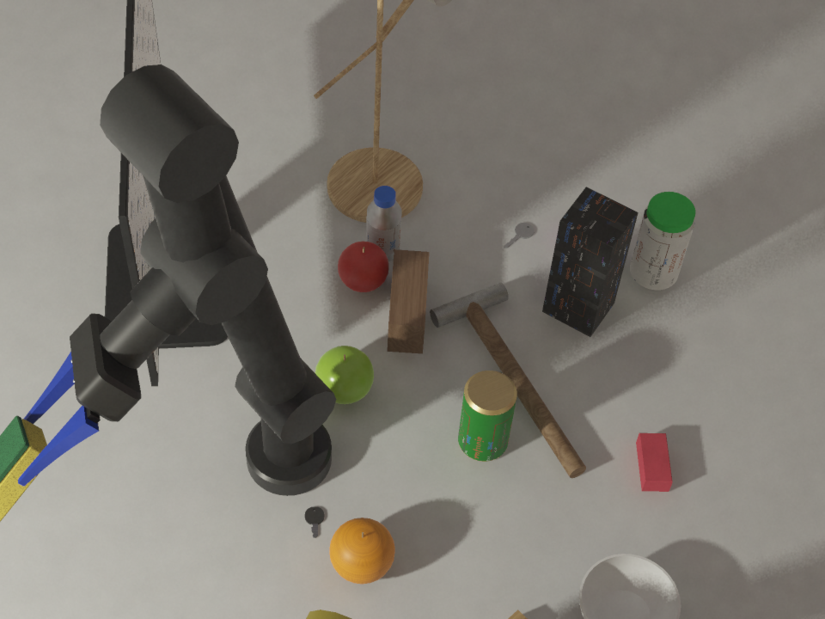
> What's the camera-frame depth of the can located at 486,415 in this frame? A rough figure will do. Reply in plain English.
Measured from the camera, the can located at 486,415 is 1.8m away.
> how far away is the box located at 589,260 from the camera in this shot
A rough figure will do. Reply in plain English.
The camera is separated from the box located at 589,260 by 1.9m.
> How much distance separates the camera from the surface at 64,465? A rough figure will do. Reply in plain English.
The camera's distance to the surface at 64,465 comes out to 1.8m.
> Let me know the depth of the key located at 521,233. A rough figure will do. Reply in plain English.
From the viewpoint of this photo, the key located at 521,233 is 2.1m away.
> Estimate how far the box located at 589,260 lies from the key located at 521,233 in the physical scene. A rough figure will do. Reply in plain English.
distance from the key located at 521,233 to the box located at 589,260 is roughly 0.2m
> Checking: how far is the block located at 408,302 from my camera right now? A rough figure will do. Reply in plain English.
The camera sees the block located at 408,302 at a depth of 1.9m.
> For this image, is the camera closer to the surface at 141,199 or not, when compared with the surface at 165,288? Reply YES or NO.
NO
